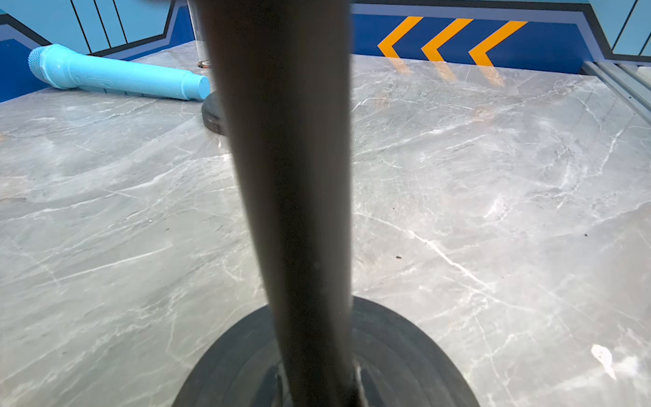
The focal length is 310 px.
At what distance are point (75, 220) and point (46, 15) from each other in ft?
1.352

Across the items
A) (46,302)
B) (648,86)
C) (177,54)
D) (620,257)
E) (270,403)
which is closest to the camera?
(270,403)

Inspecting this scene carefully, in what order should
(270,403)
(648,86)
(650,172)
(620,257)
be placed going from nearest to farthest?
(270,403) → (620,257) → (650,172) → (648,86)

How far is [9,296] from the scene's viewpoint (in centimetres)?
15.9

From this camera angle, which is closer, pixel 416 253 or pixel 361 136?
pixel 416 253

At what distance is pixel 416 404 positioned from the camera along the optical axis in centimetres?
10.3

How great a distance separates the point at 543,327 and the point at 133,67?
451mm

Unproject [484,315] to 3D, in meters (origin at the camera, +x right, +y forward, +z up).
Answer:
(0.078, 0.156, -0.051)

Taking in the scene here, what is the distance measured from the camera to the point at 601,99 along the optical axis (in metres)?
0.390

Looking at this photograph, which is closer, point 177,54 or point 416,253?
point 416,253

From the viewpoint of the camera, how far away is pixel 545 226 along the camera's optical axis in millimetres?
208

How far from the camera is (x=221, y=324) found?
0.149 m

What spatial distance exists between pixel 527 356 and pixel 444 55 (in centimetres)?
56.4

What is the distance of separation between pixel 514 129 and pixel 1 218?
433 mm

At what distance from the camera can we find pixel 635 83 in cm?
43.5

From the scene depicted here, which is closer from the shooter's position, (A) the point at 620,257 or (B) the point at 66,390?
(B) the point at 66,390

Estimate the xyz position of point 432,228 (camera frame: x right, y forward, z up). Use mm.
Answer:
(69, 205, -15)

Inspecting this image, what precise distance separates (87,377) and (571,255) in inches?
10.08

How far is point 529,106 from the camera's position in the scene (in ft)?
1.219

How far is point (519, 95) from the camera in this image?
15.82 inches

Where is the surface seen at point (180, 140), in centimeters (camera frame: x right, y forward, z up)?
(-13.9, 29.7, 5.6)

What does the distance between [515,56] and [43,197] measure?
0.667 m

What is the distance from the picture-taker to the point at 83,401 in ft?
0.402
